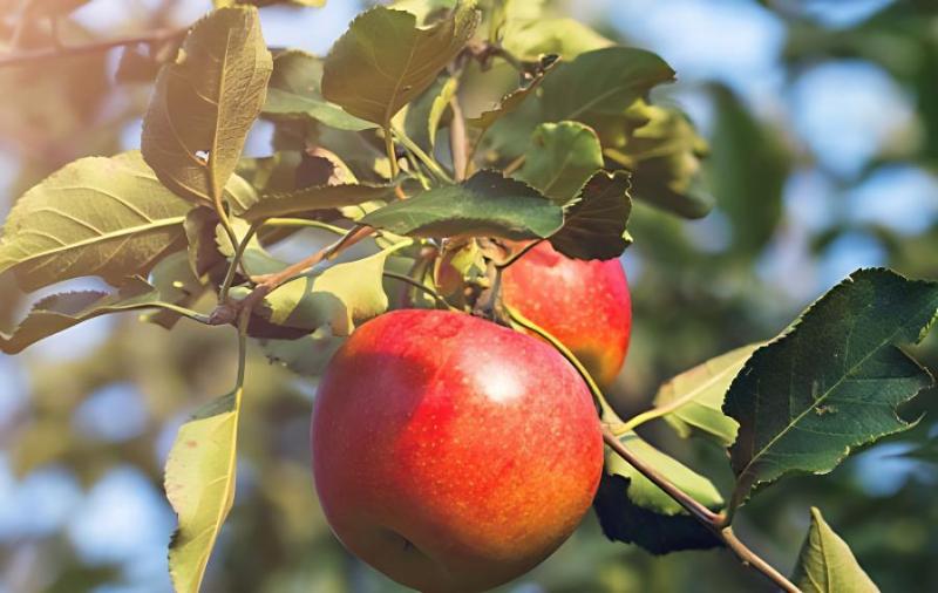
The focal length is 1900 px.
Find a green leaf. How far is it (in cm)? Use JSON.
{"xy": [471, 210], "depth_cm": 47.1}
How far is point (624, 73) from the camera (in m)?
0.594
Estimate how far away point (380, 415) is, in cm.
51.4
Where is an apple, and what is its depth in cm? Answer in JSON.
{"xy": [575, 305], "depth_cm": 58.7}
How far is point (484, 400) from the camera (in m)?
0.514
